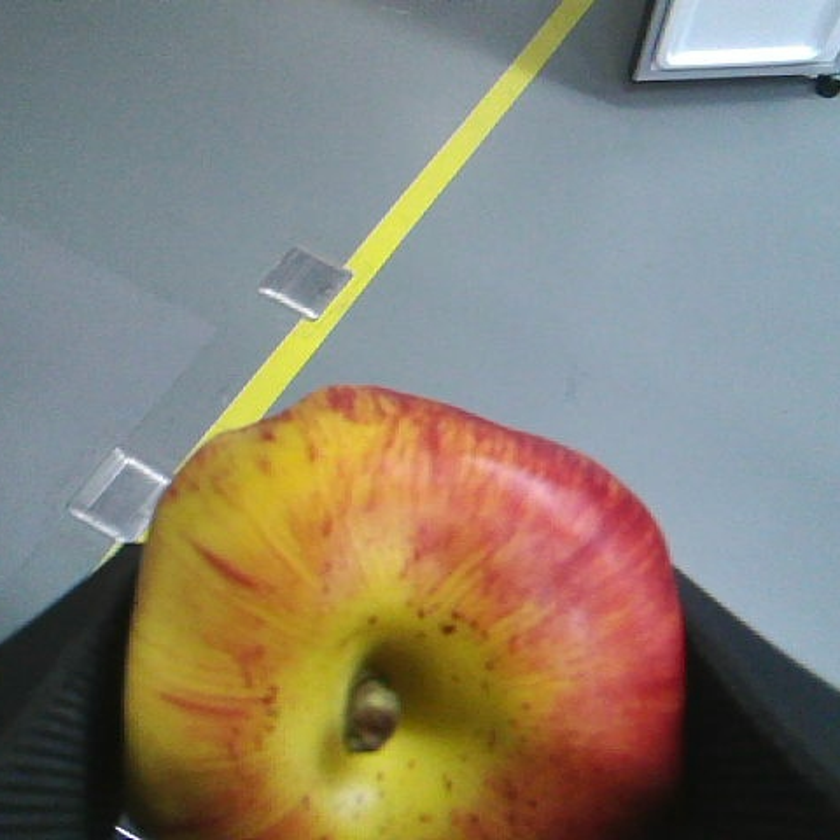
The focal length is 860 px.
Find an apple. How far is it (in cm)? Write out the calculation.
Location: (408, 620)
Edges: (133, 613), (679, 613)
Size in pixels = 679 − 133 = 546 px
Physical size ≈ 6.4 cm
Distance = focal length × physical size ÷ size in pixels = 860 × 6.4 ÷ 546 = 10.1 cm
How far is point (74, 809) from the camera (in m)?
0.091
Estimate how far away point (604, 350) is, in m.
1.348
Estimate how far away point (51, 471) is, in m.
1.246
